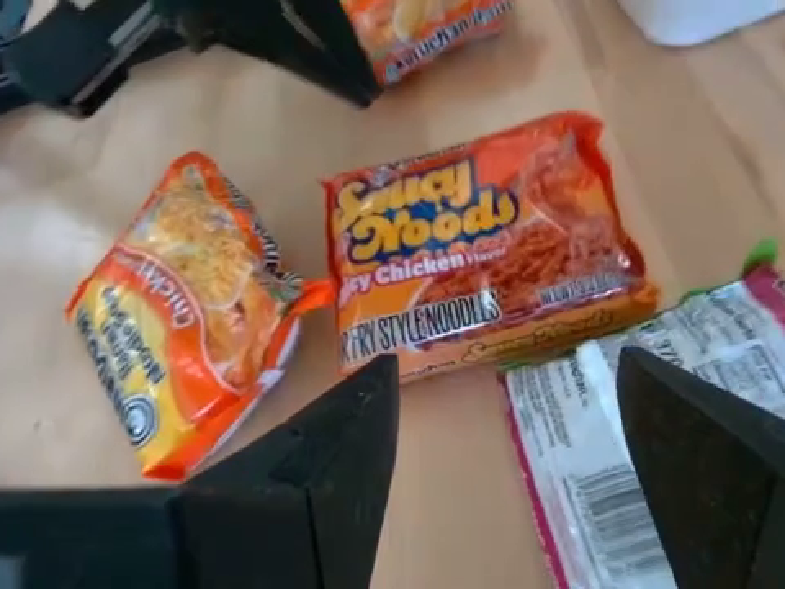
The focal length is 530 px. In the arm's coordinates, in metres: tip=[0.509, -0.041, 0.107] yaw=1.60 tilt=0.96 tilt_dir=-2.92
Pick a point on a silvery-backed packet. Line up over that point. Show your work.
Silvery-backed packet: at (571, 442)
Going straight down, the gripper lands at: (546, 478)
Error right in the image ≈ 0.010 m
Error up in the image ≈ 0.010 m
Image right, in the arm's axes = (cos(yaw), sin(yaw)) = (cos(1.60), sin(1.60)) = (-0.029, 1.000)
Image up, in the arm's axes = (-sin(yaw), cos(yaw)) = (-1.000, -0.029)
Move = error right · image right + error up · image up = 0.010 · (-0.029, 1.000) + 0.010 · (-1.000, -0.029) = (-0.010, 0.010) m
Target = tip + move = (0.509, -0.041) + (-0.010, 0.010) = (0.499, -0.031) m
Length of the move = √((-0.010)² + 0.010²) = 0.014 m
Lined up already (within 0.02 m)? 0.014 < 0.02, so yes
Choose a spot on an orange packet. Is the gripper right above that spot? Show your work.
Orange packet: at (188, 328)
Going straight down, the gripper lands at: (546, 478)
Error right in the image ≈ -0.150 m
Error up in the image ≈ 0.071 m
Image right, in the arm's axes = (cos(yaw), sin(yaw)) = (cos(1.60), sin(1.60)) = (-0.029, 1.000)
Image up, in the arm's axes = (-sin(yaw), cos(yaw)) = (-1.000, -0.029)
Move = error right · image right + error up · image up = -0.150 · (-0.029, 1.000) + 0.071 · (-1.000, -0.029) = (-0.067, -0.152) m
Target = tip + move = (0.509, -0.041) + (-0.067, -0.152) = (0.442, -0.193) m
Length of the move = √((-0.067)² + (-0.152)²) = 0.166 m
Lined up (within 0.02 m)? 0.166 ≥ 0.02, so no
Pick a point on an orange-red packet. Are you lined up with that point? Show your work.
Orange-red packet: at (484, 238)
Going straight down, the gripper lands at: (546, 478)
Error right in the image ≈ -0.014 m
Error up in the image ≈ 0.093 m
Image right, in the arm's axes = (cos(yaw), sin(yaw)) = (cos(1.60), sin(1.60)) = (-0.029, 1.000)
Image up, in the arm's axes = (-sin(yaw), cos(yaw)) = (-1.000, -0.029)
Move = error right · image right + error up · image up = -0.014 · (-0.029, 1.000) + 0.093 · (-1.000, -0.029) = (-0.093, -0.017) m
Target = tip + move = (0.509, -0.041) + (-0.093, -0.017) = (0.416, -0.058) m
Length of the move = √((-0.093)² + (-0.017)²) = 0.095 m
Lined up (within 0.02 m)? 0.095 ≥ 0.02, so no
